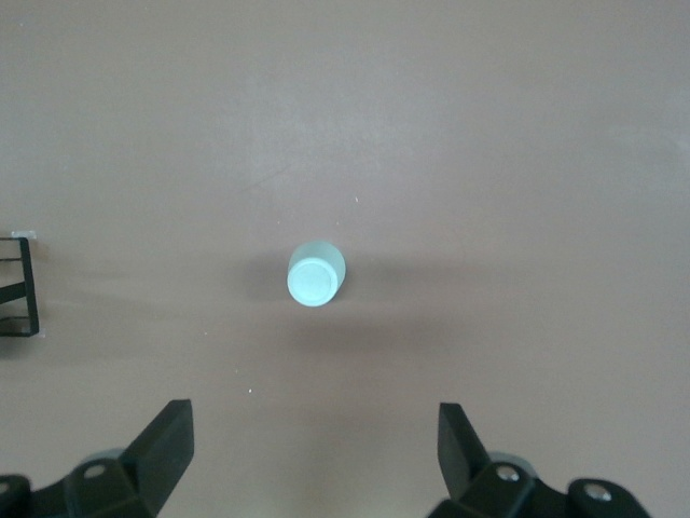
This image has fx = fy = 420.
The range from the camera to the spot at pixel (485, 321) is 564 mm.
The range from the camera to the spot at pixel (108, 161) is 522 mm.
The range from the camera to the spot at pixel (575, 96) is 516 mm.
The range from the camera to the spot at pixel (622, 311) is 564 mm.
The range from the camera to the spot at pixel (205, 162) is 524 mm.
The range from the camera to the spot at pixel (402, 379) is 577 mm.
